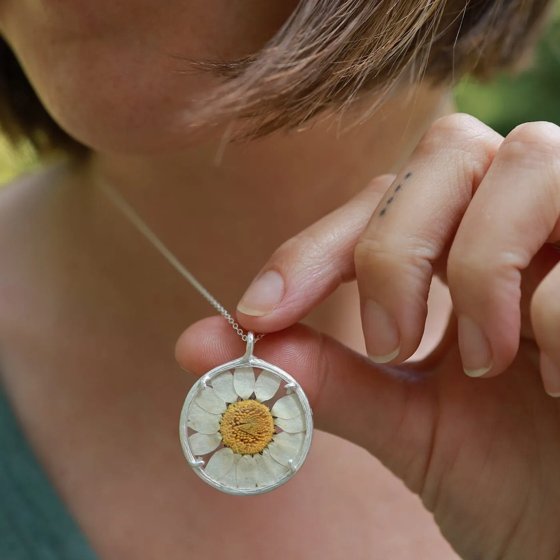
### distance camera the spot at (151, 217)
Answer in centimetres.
Roughly 22.3 cm.

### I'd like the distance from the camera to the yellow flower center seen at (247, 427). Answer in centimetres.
Roughly 15.3 cm.

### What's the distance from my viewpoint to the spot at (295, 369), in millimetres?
Roughly 152 mm.

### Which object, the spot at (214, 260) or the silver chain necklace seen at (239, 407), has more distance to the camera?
The spot at (214, 260).

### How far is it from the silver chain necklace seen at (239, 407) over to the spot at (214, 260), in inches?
Roughly 2.7 in.

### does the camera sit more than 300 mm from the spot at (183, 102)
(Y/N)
N.

